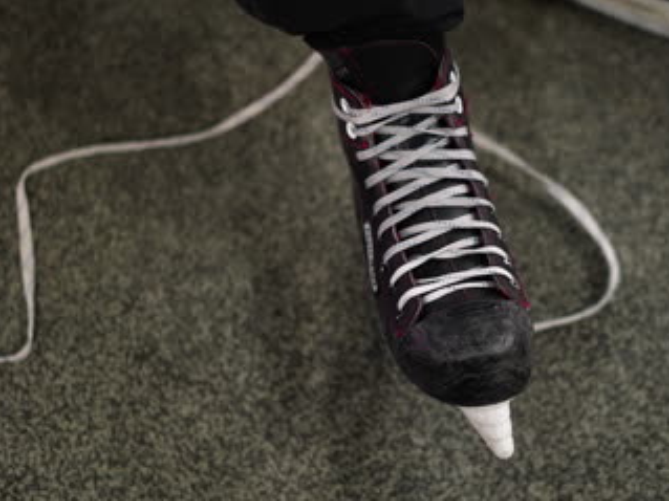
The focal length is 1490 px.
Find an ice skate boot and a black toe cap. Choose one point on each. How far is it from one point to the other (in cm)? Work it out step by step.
Ice skate boot: at (433, 233), depth ≈ 107.8 cm
Black toe cap: at (470, 353), depth ≈ 103.9 cm
Gap across the image ≈ 8.7 cm
Depth gap = 107.8 - 103.9 = 3.9 cm
Total distance = √(gap across the image² + depth gap²) = √(8.7² + 3.9²) = 9.5 cm
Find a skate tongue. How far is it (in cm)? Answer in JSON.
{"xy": [389, 68], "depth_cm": 105.5}
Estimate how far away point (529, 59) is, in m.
1.30
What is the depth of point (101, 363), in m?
1.16
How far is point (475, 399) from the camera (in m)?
1.05
